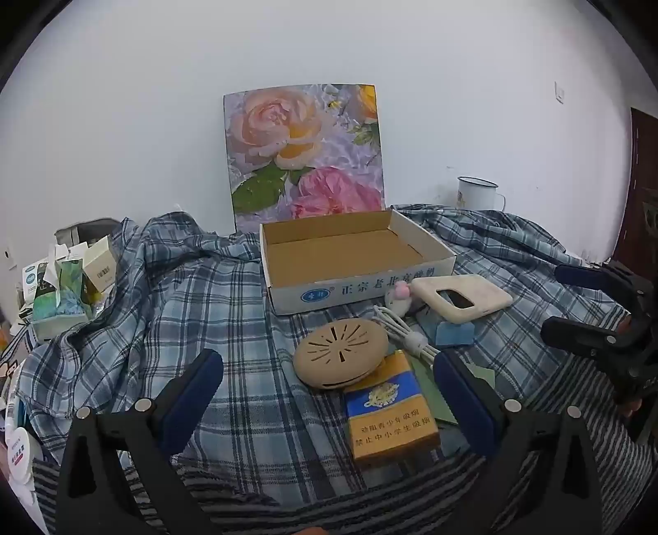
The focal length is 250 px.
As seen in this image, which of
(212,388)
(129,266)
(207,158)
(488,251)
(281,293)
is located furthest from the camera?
(207,158)

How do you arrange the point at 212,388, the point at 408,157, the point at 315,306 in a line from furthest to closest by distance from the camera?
the point at 408,157
the point at 315,306
the point at 212,388

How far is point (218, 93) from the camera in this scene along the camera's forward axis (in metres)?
0.354

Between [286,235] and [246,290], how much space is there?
5.07 inches

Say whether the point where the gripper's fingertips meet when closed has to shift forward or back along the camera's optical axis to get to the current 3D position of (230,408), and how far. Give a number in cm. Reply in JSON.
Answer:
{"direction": "forward", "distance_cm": 4.6}

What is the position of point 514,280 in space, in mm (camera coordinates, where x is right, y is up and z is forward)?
(271, -5, 299)

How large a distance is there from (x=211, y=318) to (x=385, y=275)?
0.205 m

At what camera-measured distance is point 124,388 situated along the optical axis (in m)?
0.161

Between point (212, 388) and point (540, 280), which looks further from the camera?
point (540, 280)

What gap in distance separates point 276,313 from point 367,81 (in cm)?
49.6

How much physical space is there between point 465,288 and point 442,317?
0.064 metres

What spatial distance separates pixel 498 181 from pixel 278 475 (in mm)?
866

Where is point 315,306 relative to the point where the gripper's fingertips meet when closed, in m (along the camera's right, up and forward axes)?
(-0.014, 0.004, 0.142)

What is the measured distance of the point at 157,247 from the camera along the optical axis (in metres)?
0.313

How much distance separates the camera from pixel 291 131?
1.326 ft

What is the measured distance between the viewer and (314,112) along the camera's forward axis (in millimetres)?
398

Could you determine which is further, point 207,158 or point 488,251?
point 207,158

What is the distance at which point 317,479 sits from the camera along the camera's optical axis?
0.128 m

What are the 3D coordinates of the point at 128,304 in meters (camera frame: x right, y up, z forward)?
(-0.249, -0.033, 0.239)

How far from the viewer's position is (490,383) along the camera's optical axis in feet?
0.566

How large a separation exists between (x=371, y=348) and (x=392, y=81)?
0.554m

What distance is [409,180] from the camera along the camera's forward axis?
21.94 inches

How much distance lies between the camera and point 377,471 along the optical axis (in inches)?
5.08

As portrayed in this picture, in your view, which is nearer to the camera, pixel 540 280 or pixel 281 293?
pixel 281 293

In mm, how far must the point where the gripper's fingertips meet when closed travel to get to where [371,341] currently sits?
72

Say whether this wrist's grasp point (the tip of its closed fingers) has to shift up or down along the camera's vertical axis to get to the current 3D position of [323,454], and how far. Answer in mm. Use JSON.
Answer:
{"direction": "down", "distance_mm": 86}

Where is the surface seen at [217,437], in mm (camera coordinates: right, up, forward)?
(-86, -122, 152)
